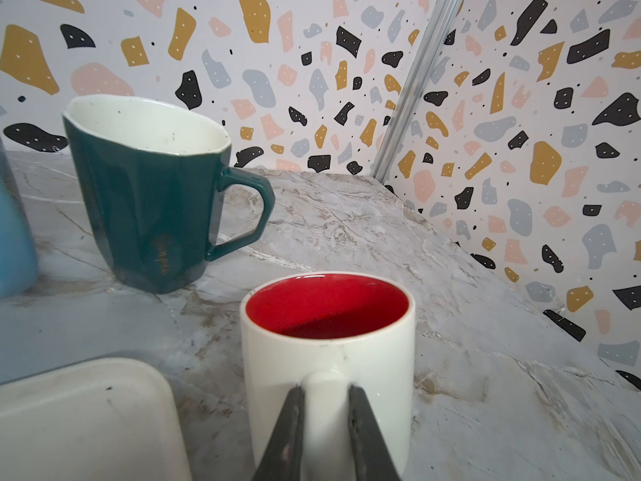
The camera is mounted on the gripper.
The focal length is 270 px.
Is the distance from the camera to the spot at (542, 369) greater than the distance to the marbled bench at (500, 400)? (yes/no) yes
